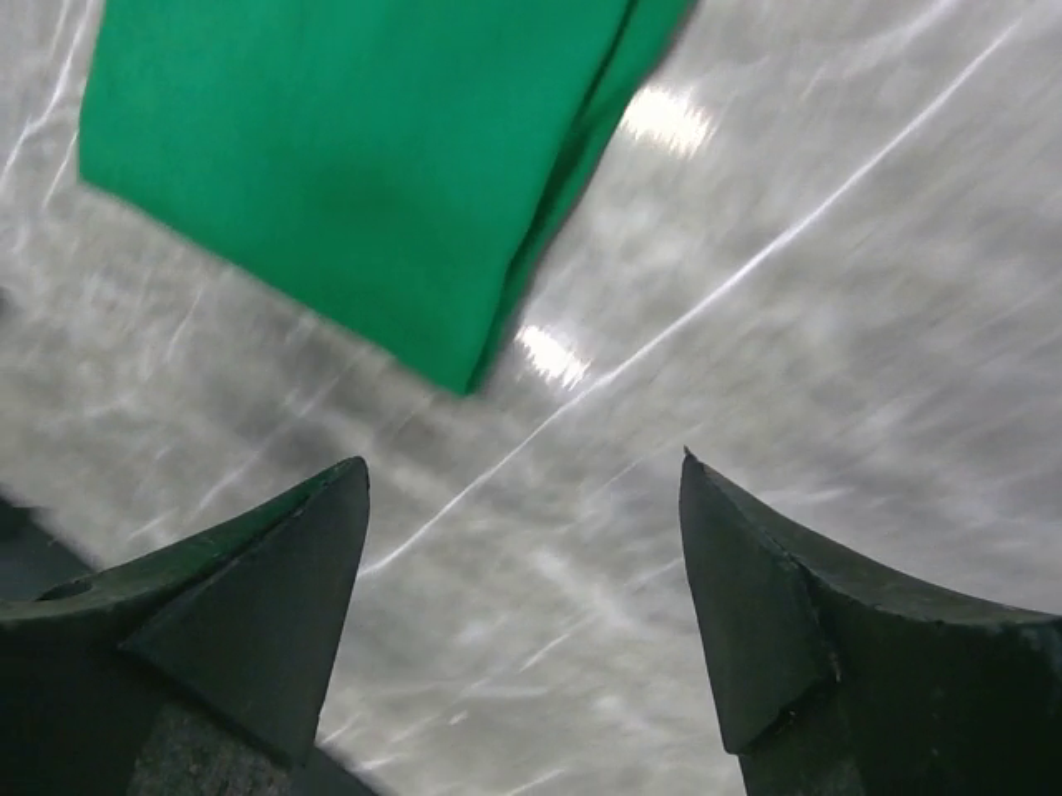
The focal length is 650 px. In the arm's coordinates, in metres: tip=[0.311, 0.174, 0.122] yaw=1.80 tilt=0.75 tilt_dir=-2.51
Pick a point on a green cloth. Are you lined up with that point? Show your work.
Green cloth: pixel (385, 156)
Going straight down, the gripper lands at: (632, 390)
Gap right in the picture ≈ -0.088 m
Gap up in the picture ≈ 0.086 m
Picture right, in the arm's axes = (cos(yaw), sin(yaw)) = (cos(1.80), sin(1.80)) = (-0.227, 0.974)
Picture up, in the arm's axes = (-sin(yaw), cos(yaw)) = (-0.974, -0.227)
Move = gap right × picture right + gap up × picture up = -0.088 × (-0.227, 0.974) + 0.086 × (-0.974, -0.227) = (-0.064, -0.105) m
Target = tip + move = (0.311, 0.174) + (-0.064, -0.105) = (0.247, 0.069) m
Length of the move = √((-0.064)² + (-0.105)²) = 0.123 m
Lined up (within 0.02 m)? 0.123 ≥ 0.02, so no
